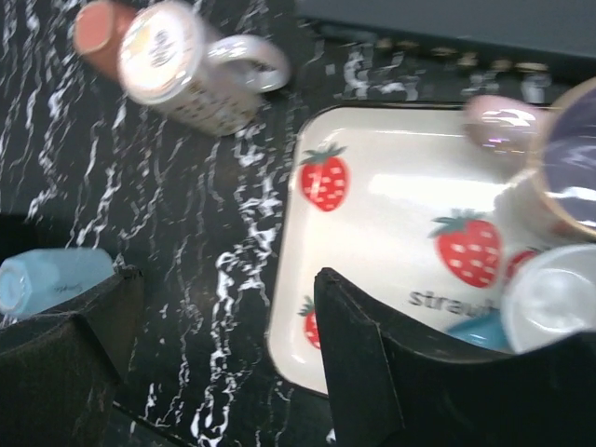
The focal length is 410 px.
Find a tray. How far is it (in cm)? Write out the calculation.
Position in the image: (401, 219)
Endpoints: (277, 276), (499, 165)
Apparent size = sqrt((499 - 277)^2 + (276 - 165)^2) = 248 px
Real size ≈ 20.7 cm
Distance from the camera = focal length * real size / apparent size = 410 * 20.7 / 248 = 34.2 cm
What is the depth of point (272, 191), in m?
0.407
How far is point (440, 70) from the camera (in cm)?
34.1
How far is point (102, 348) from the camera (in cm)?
10.8
